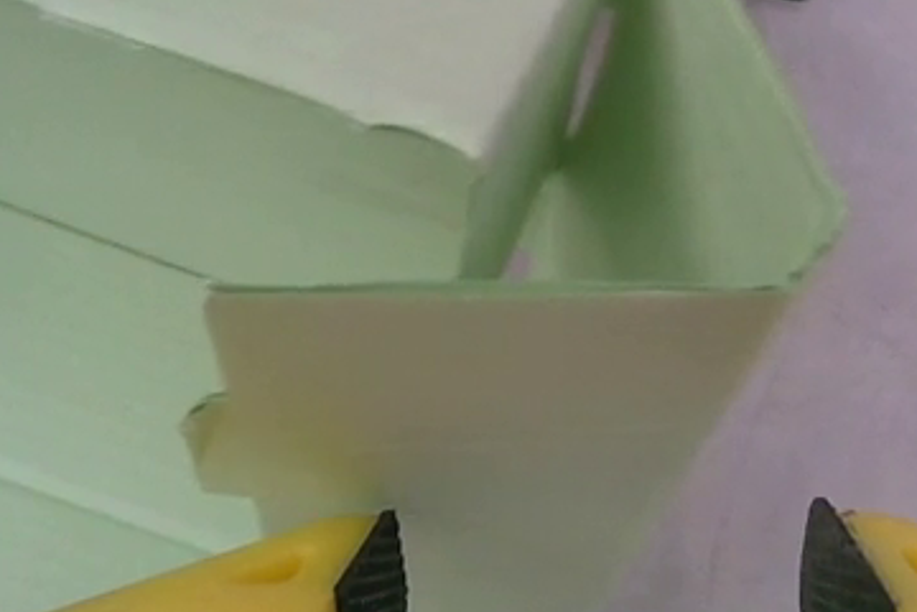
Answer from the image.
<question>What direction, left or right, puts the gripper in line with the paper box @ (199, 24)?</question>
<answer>Left.</answer>
